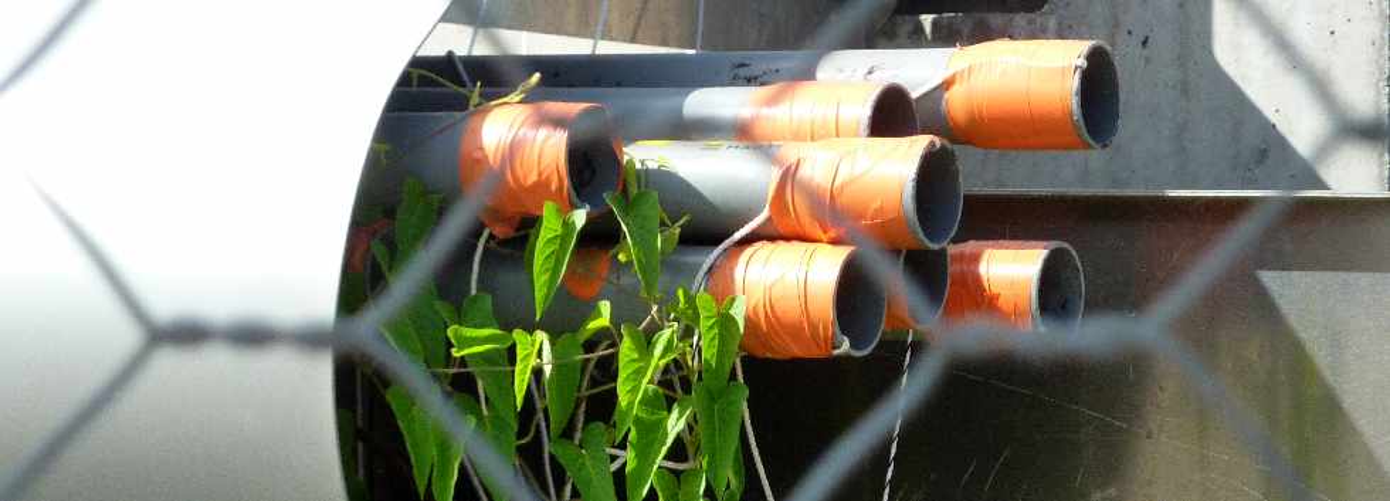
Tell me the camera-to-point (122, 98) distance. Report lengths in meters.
1.54 m.

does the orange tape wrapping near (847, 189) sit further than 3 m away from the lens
No.

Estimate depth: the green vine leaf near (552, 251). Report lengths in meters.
1.57 m.

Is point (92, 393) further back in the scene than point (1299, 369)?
No.

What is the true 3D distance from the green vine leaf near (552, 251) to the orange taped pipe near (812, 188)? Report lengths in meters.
0.15 m.

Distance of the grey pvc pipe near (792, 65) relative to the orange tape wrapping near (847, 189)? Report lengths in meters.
0.26 m.

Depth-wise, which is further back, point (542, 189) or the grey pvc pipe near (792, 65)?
The grey pvc pipe near (792, 65).

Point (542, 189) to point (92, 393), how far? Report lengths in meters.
0.26 m.

